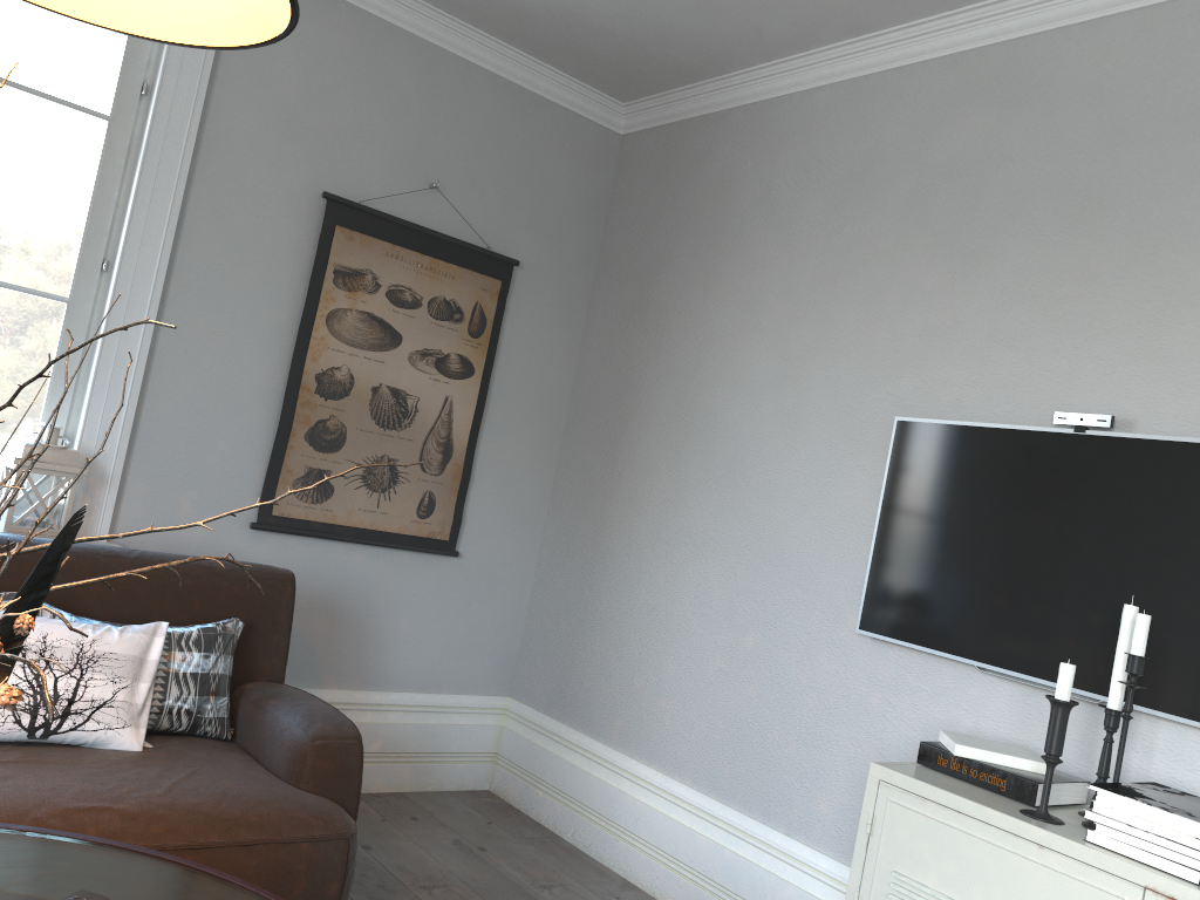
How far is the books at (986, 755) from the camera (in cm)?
225.4
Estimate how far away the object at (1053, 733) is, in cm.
200.7
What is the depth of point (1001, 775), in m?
2.212
